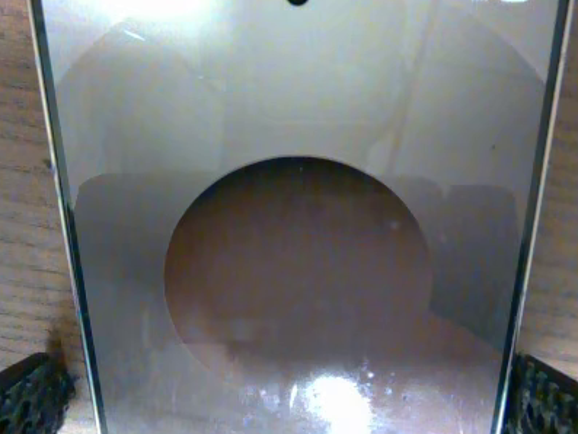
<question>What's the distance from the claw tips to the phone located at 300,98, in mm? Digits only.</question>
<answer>56</answer>
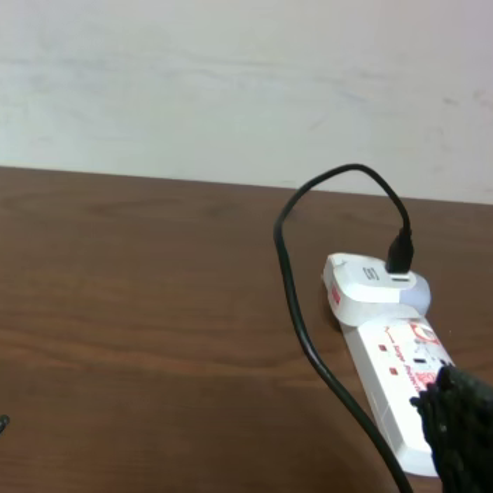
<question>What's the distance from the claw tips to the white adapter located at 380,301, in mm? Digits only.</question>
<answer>272</answer>
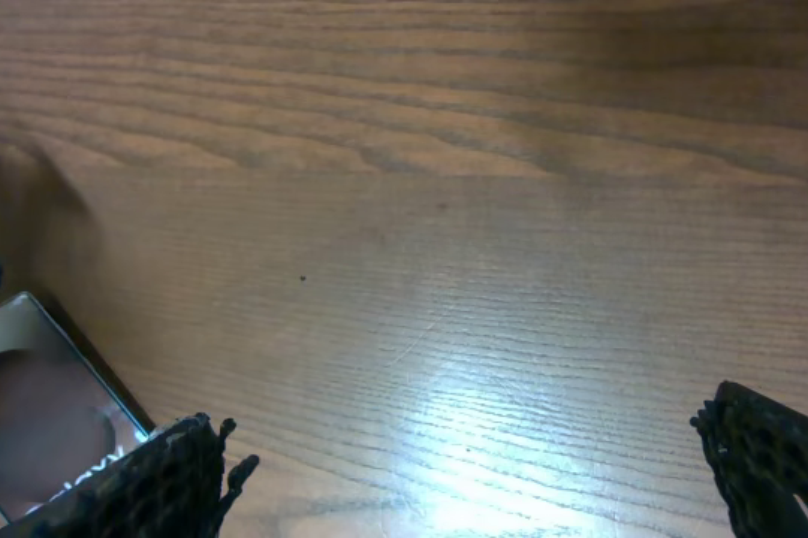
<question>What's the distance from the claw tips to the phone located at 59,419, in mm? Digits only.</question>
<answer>344</answer>
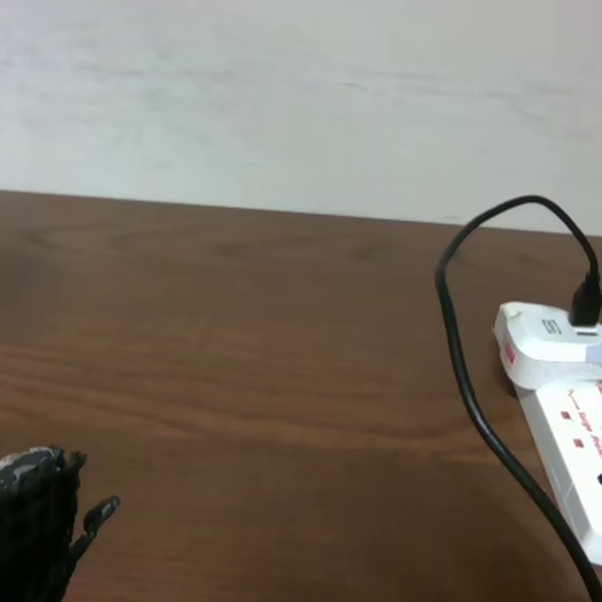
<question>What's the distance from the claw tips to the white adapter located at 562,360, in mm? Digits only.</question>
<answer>271</answer>
